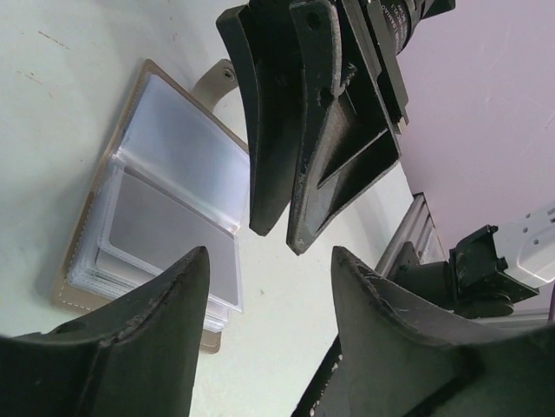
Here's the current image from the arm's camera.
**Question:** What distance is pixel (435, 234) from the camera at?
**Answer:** 0.758 m.

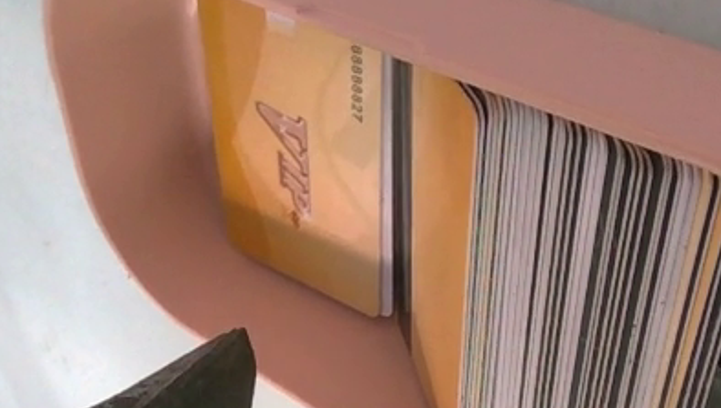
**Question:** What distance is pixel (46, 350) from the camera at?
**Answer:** 0.440 m.

